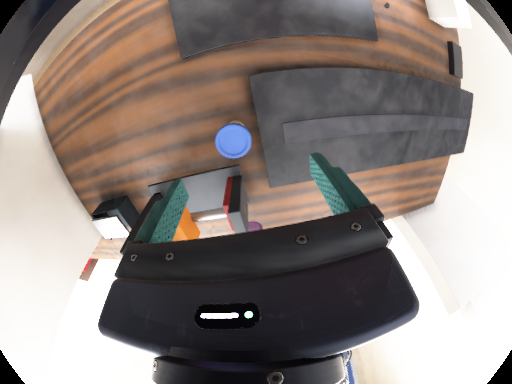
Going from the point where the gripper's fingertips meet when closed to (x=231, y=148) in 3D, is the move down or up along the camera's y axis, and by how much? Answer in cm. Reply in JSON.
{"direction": "up", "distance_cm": 5.0}

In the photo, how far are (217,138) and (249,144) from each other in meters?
0.047

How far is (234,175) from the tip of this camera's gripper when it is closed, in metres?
0.210

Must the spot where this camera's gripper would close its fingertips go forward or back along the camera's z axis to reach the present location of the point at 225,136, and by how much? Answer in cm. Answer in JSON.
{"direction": "forward", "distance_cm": 9.5}

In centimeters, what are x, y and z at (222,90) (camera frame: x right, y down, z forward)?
(-5.7, -17.3, 27.1)

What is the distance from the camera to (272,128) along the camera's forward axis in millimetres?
298

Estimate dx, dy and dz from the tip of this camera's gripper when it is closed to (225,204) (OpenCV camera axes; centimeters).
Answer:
(-4.0, 3.4, 13.4)

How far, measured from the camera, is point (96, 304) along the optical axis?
1417mm

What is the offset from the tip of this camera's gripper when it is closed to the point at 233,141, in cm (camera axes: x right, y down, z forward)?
(-2.3, -5.9, 10.0)

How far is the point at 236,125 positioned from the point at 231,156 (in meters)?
0.048

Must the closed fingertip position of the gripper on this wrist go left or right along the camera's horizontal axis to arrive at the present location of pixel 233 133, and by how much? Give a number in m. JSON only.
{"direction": "left", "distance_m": 0.023}

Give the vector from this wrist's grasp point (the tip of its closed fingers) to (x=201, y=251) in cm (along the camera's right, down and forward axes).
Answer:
(-1.1, 3.6, -8.9)

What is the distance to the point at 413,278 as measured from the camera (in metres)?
1.269

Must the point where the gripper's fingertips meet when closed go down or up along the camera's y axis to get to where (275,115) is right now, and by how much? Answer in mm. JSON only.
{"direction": "up", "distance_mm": 115}

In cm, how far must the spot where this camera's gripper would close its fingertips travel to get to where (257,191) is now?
24.1

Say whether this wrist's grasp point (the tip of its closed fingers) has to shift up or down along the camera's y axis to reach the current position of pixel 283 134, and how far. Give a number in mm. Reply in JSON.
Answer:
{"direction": "up", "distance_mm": 86}

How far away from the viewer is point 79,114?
0.810ft

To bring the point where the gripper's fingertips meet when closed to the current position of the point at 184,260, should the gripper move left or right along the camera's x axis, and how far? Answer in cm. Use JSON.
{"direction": "left", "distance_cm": 1.7}

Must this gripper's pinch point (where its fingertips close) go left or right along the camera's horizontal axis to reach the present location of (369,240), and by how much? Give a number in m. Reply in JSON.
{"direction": "right", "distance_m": 0.047}

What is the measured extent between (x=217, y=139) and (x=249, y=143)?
0.046 meters
